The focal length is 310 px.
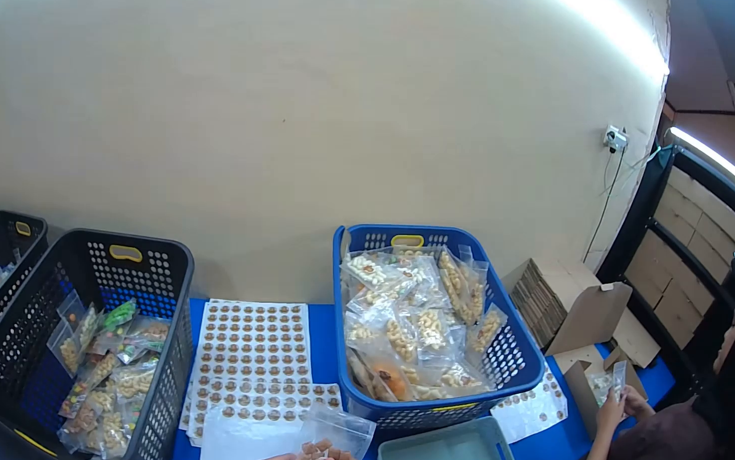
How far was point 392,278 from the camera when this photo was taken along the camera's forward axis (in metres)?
0.762

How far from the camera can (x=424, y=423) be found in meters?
0.574

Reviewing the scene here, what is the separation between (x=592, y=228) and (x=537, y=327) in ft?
1.752

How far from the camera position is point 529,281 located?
44.78 inches

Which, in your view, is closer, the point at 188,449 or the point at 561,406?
the point at 188,449

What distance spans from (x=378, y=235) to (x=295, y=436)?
23.57 inches

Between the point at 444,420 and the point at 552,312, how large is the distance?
670 mm

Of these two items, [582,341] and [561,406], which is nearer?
[561,406]

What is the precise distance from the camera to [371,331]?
25.45 inches

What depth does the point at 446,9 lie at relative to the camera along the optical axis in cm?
67.1

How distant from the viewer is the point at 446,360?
675 millimetres

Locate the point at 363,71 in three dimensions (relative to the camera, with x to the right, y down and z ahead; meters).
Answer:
(-0.003, -0.402, 0.711)

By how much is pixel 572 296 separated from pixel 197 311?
132.3 centimetres

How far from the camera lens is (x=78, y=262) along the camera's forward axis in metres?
1.000

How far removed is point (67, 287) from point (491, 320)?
1.135 metres

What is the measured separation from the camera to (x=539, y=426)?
0.703 m

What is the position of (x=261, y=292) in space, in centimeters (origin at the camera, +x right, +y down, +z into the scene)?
(-34.1, 20.7, 94.4)

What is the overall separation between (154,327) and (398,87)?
2.972ft

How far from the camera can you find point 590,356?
0.971 meters

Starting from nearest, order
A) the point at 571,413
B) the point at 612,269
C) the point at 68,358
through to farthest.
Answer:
the point at 68,358, the point at 571,413, the point at 612,269

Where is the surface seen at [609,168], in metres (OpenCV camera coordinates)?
(0.989, -0.228, 0.940)

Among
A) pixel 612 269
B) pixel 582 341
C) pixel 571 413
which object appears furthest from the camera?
pixel 612 269
